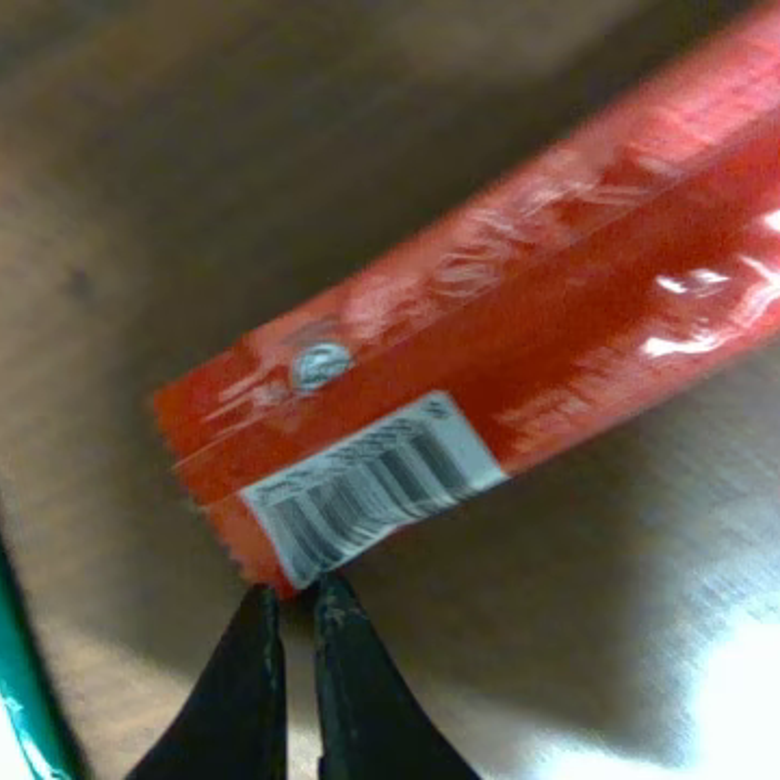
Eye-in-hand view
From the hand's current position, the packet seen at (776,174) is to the right.
